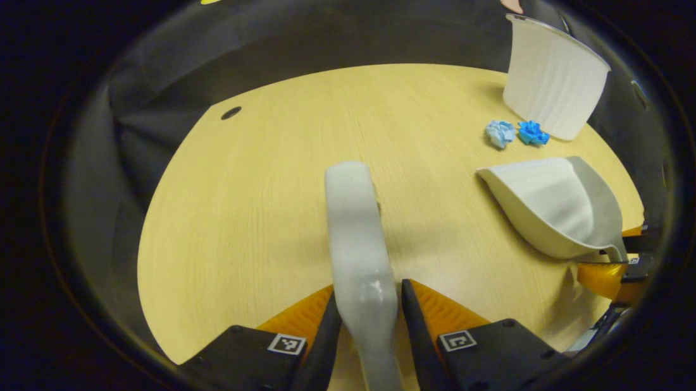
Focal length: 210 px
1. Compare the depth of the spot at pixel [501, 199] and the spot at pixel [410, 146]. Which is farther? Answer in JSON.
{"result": "spot at pixel [410, 146]"}
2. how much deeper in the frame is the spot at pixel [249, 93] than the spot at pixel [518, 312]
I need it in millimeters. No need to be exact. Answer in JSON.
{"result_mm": 324}
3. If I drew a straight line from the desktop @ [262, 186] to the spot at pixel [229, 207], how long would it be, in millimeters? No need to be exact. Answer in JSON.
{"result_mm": 52}
